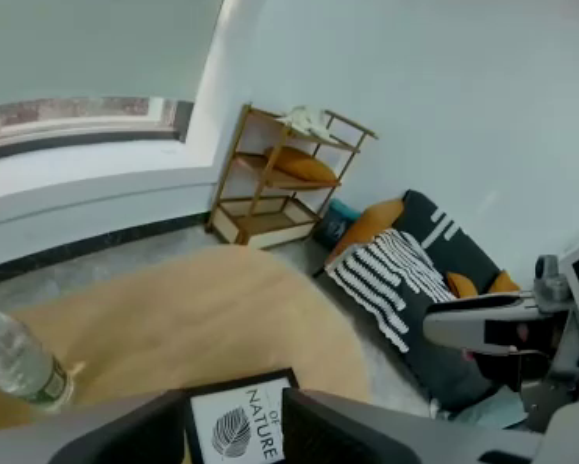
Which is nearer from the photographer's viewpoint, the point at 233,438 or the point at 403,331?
the point at 233,438

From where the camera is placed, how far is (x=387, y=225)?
1509 mm

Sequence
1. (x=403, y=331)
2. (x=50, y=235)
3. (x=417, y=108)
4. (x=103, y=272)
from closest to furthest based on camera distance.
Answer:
(x=50, y=235) → (x=103, y=272) → (x=403, y=331) → (x=417, y=108)

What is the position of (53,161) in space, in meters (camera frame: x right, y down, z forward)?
(-0.934, -0.345, 0.684)

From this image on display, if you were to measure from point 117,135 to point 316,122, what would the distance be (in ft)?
3.265

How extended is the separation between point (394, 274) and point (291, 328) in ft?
2.904

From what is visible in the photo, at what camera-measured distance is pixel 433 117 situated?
62.91 inches

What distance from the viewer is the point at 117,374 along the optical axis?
265 mm

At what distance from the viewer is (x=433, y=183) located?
1688 millimetres

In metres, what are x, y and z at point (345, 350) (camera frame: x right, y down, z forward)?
(0.144, 0.278, 0.528)

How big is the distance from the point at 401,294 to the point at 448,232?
782mm

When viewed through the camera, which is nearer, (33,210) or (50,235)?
(33,210)

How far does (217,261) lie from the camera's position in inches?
22.01

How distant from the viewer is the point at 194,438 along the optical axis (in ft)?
0.801

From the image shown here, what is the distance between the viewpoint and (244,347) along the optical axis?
0.413 m

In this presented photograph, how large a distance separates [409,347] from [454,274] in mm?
698

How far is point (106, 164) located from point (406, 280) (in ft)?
4.950

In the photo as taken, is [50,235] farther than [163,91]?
No

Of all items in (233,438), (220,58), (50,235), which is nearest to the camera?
(233,438)

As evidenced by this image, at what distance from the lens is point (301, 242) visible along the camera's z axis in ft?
6.025

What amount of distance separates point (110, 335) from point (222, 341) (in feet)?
0.685

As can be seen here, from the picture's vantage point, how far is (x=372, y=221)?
1237 mm

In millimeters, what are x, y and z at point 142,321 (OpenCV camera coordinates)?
(-264, 157, 354)
